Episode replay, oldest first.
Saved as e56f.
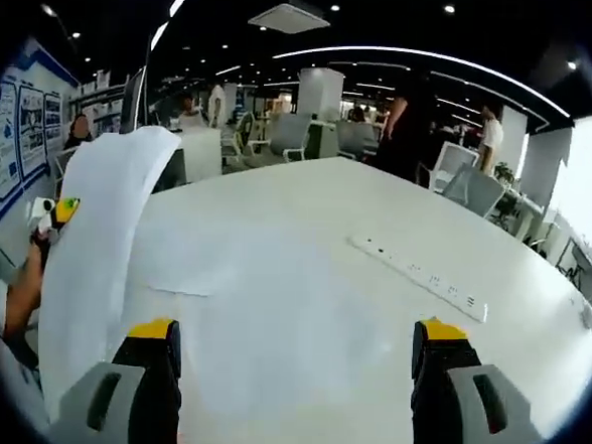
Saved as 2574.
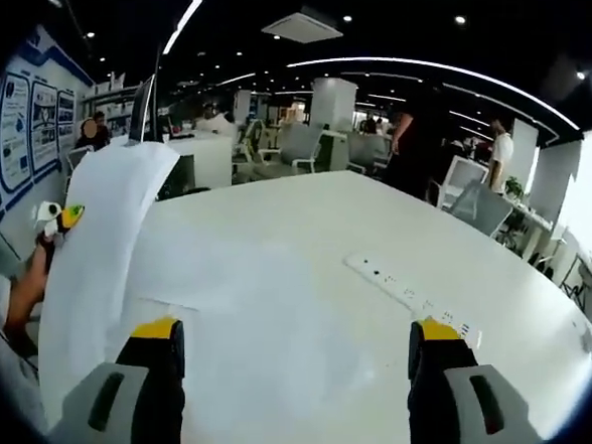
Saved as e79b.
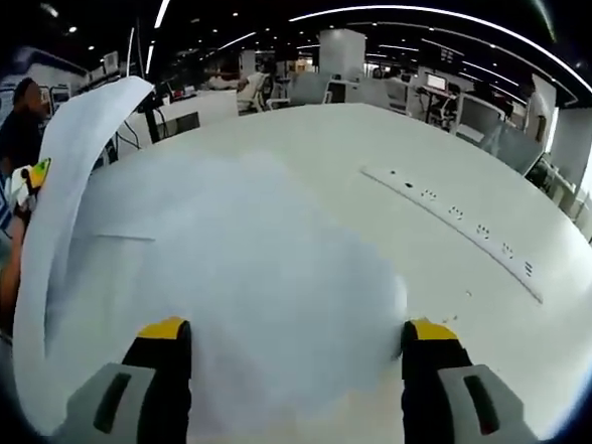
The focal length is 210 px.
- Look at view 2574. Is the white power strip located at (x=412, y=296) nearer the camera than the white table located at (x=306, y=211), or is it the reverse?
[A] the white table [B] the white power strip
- [B]
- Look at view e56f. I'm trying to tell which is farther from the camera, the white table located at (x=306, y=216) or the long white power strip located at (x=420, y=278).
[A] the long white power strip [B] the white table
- [B]
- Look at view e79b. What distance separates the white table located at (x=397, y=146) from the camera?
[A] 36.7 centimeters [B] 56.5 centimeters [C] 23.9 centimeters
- [A]
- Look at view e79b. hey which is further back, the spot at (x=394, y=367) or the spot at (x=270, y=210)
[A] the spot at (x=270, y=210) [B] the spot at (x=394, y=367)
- [A]
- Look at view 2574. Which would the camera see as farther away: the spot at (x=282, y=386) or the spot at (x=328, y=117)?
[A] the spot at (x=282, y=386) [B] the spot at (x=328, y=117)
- [B]
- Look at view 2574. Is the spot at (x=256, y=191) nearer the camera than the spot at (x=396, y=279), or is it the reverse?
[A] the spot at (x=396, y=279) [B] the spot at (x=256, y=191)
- [A]
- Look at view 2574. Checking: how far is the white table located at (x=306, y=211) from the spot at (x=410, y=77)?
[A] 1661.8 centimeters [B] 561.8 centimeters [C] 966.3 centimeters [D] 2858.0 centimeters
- [B]
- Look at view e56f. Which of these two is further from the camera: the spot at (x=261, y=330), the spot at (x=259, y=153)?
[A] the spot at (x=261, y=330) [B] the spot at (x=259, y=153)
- [B]
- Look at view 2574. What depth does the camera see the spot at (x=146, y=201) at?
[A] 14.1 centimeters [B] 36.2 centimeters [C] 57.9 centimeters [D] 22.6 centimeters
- [D]
